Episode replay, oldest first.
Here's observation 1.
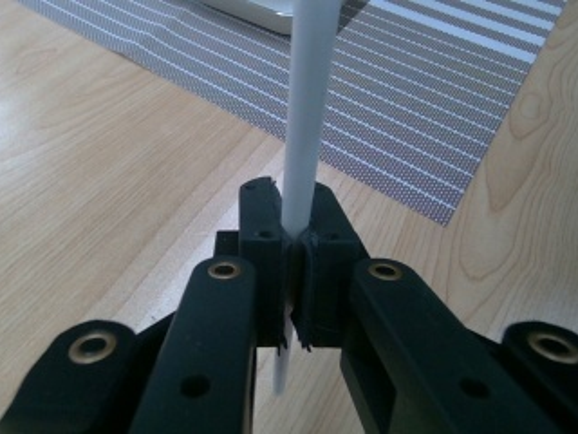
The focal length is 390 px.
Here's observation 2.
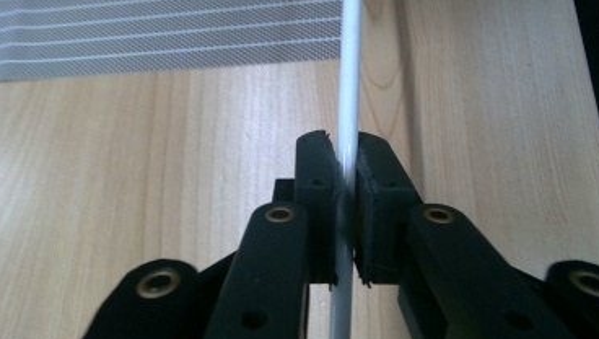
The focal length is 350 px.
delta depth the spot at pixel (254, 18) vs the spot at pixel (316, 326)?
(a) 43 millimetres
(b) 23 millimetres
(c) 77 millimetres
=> a
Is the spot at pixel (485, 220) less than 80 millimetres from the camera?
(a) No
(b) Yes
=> a
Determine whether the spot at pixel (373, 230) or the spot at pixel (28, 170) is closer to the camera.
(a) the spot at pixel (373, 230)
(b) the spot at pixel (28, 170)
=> a
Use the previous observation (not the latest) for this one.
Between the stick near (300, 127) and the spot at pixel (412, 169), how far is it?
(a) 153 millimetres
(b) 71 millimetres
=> a
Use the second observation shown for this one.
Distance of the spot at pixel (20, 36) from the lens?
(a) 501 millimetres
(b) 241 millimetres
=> b
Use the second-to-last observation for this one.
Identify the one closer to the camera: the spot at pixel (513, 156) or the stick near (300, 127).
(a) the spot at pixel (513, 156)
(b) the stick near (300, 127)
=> b
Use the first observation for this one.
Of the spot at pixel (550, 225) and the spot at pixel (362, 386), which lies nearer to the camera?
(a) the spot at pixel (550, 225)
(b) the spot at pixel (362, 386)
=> b
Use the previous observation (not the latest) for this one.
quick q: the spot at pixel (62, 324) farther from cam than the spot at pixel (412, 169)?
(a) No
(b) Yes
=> a
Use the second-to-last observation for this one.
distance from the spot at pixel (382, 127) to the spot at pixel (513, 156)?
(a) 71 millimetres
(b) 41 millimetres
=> a
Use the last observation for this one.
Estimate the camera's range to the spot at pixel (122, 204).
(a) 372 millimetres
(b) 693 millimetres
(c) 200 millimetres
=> c
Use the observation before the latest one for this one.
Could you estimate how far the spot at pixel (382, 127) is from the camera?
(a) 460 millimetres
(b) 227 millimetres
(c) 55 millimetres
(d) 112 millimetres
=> b
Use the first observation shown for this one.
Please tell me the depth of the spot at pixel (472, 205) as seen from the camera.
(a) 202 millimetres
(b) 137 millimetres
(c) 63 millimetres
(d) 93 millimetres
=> a
